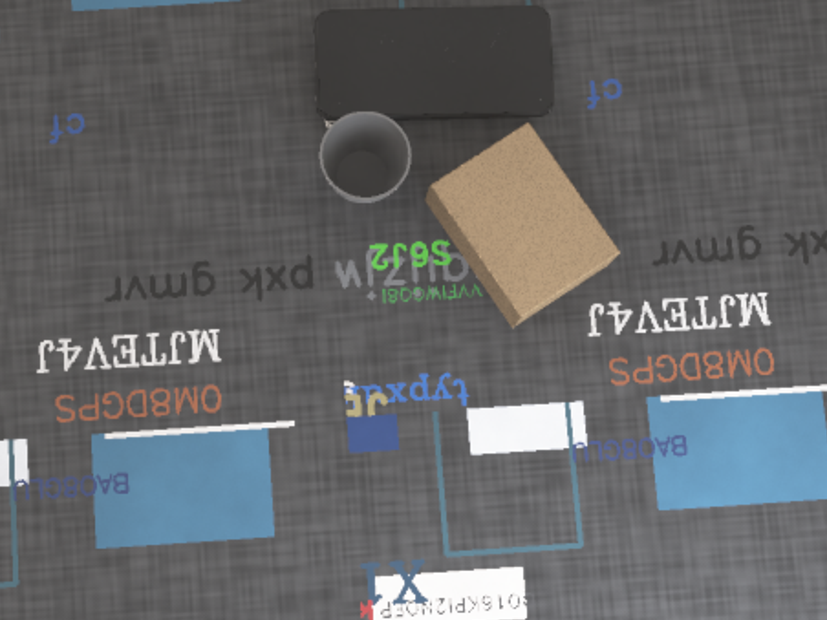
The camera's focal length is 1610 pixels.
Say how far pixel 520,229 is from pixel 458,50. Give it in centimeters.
13.2
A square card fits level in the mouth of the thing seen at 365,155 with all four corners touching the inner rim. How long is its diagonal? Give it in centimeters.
5.2
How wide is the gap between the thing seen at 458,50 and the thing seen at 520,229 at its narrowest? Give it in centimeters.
1.4
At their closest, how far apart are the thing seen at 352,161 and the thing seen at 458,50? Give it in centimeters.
1.6
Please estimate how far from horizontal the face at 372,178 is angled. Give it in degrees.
0
